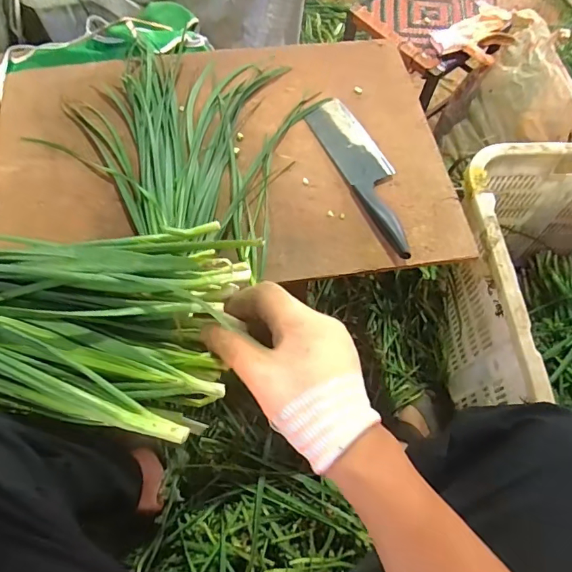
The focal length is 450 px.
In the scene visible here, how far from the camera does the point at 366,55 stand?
74.2 cm

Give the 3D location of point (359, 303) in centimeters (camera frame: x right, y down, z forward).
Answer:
(16.2, 3.8, 97.8)

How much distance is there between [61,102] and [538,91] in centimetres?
82.9

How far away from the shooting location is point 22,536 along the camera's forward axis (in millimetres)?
399

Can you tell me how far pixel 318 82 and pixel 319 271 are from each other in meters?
0.340

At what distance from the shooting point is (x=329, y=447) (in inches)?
10.63

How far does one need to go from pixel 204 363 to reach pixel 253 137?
0.438m

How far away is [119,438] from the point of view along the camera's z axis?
804 mm

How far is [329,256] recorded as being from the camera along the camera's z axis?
0.580 metres

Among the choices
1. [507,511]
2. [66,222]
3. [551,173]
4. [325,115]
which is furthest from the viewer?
[551,173]

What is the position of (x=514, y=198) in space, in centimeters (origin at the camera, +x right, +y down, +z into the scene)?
(44.0, -16.8, 85.9)

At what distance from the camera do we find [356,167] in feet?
2.088

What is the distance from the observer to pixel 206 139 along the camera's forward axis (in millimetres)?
639

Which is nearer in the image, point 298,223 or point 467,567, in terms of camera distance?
point 467,567

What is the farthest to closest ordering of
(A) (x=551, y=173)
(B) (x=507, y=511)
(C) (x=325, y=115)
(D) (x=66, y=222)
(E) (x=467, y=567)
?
(A) (x=551, y=173) → (C) (x=325, y=115) → (D) (x=66, y=222) → (B) (x=507, y=511) → (E) (x=467, y=567)

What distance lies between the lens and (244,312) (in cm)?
32.3

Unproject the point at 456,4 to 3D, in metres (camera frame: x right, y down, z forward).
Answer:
(0.377, -0.623, 0.987)

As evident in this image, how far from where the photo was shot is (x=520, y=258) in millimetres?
1051

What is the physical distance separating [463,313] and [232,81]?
0.558 metres

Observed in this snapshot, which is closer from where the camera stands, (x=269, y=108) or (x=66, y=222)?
(x=66, y=222)

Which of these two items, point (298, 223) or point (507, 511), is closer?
point (507, 511)

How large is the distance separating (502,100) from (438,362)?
0.550m

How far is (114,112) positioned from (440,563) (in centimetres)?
68.2
